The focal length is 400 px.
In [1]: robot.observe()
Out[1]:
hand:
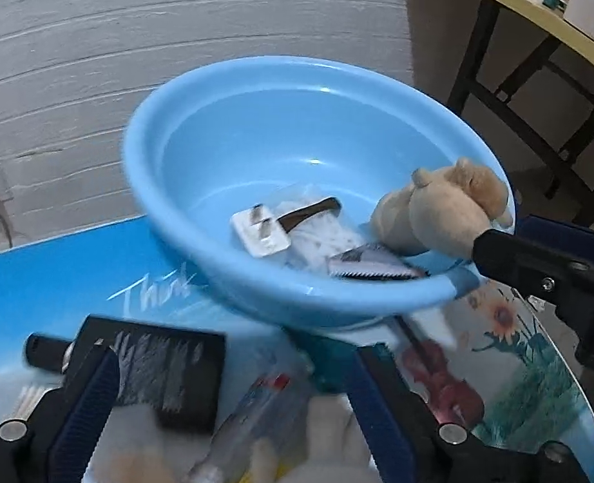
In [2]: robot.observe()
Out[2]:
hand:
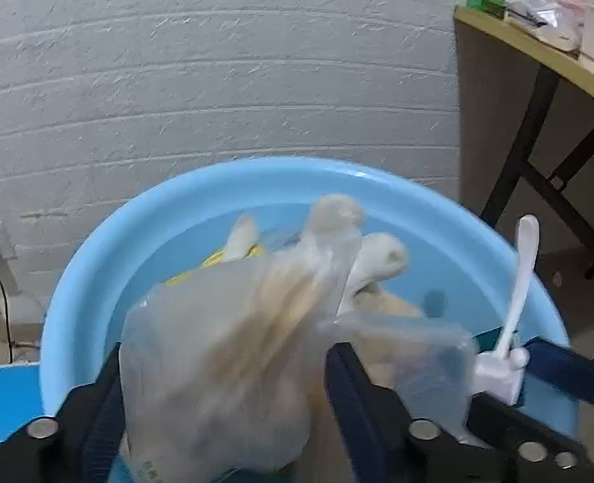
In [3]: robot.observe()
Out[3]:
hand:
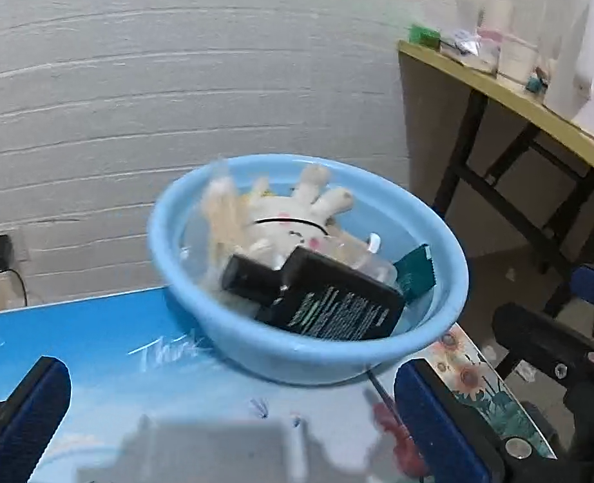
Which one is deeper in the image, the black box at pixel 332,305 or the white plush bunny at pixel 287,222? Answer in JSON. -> {"answer": "white plush bunny"}
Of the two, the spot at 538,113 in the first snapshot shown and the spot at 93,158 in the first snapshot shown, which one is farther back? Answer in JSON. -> {"answer": "spot at 538,113 in the first snapshot shown"}
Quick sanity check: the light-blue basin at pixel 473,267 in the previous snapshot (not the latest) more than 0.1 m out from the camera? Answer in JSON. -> {"answer": true}
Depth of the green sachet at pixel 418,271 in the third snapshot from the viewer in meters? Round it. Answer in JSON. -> {"answer_m": 0.34}
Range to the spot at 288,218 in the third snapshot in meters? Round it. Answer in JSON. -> {"answer_m": 0.29}
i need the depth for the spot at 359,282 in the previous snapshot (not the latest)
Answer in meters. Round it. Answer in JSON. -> {"answer_m": 0.19}
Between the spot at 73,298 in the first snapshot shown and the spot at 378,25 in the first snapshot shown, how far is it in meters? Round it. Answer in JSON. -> {"answer_m": 0.73}
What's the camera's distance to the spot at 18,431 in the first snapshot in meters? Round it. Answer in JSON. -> {"answer_m": 0.06}
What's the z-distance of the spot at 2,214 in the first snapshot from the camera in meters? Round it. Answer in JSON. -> {"answer_m": 0.65}
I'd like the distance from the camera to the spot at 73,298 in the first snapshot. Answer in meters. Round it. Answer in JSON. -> {"answer_m": 0.24}
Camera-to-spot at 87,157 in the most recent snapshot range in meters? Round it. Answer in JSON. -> {"answer_m": 0.63}
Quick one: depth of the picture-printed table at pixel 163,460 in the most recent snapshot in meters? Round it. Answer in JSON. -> {"answer_m": 0.23}
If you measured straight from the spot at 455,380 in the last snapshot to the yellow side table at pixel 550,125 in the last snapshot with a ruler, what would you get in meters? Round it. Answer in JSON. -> {"answer_m": 0.38}
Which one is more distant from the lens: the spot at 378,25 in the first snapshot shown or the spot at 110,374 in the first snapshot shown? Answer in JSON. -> {"answer": "spot at 378,25 in the first snapshot shown"}
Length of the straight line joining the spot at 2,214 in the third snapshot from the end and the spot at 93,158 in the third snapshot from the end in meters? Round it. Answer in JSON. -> {"answer_m": 0.24}
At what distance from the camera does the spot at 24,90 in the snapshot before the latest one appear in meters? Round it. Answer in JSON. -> {"answer_m": 0.43}
